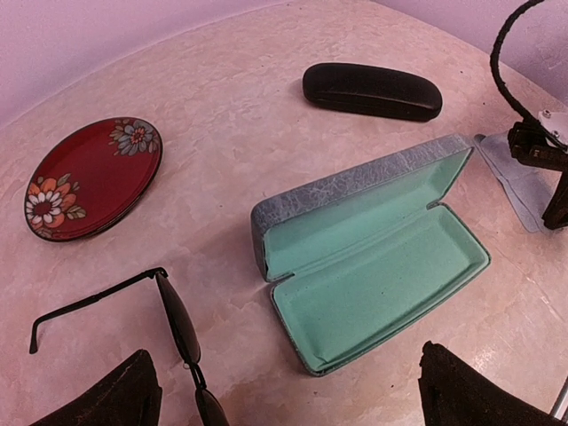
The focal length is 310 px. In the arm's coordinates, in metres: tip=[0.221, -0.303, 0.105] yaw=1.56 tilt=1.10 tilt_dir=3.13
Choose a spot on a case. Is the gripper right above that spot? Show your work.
Case: at (361, 250)
Going straight down, the gripper lands at: (288, 390)
Offset right in the image ≈ 0.054 m
Offset up in the image ≈ 0.093 m
Image right, in the arm's axes = (cos(yaw), sin(yaw)) = (cos(1.56), sin(1.56)) = (0.011, 1.000)
Image up, in the arm's axes = (-sin(yaw), cos(yaw)) = (-1.000, 0.011)
Move = offset right × image right + offset up × image up = 0.054 × (0.011, 1.000) + 0.093 × (-1.000, 0.011) = (-0.092, 0.055) m
New position = tip + move = (0.221, -0.303) + (-0.092, 0.055) = (0.129, -0.248) m
Distance to move = √((-0.092)² + 0.055²) = 0.107 m
Lined up (within 0.02 m)? 0.107 ≥ 0.02, so no
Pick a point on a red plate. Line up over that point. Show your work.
Red plate: at (99, 170)
Going straight down, the gripper lands at: (288, 390)
Offset right in the image ≈ -0.184 m
Offset up in the image ≈ 0.186 m
Image right, in the arm's axes = (cos(yaw), sin(yaw)) = (cos(1.56), sin(1.56)) = (0.011, 1.000)
Image up, in the arm's axes = (-sin(yaw), cos(yaw)) = (-1.000, 0.011)
Move = offset right × image right + offset up × image up = -0.184 × (0.011, 1.000) + 0.186 × (-1.000, 0.011) = (-0.188, -0.182) m
New position = tip + move = (0.221, -0.303) + (-0.188, -0.182) = (0.033, -0.485) m
Distance to move = √((-0.188)² + (-0.182)²) = 0.262 m
Already lined up (within 0.02 m)? 0.262 ≥ 0.02, so no
